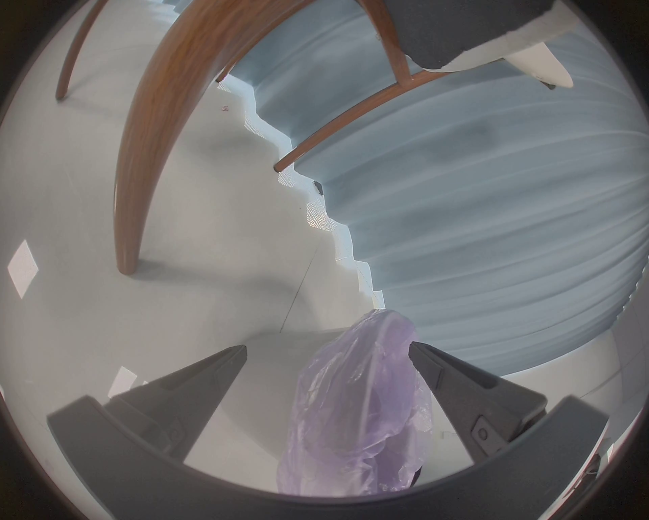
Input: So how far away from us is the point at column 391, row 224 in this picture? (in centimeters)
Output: Its depth is about 60.2 centimetres.
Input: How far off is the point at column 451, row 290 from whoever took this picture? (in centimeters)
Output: 70.7 centimetres from the camera.
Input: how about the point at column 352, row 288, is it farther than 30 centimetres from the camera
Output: yes
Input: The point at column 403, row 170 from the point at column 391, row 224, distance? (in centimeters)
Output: It's about 20.5 centimetres.
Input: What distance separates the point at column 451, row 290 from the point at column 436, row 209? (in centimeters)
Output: ~42.8 centimetres
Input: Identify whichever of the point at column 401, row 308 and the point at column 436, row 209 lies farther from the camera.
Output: I'd go with the point at column 401, row 308.
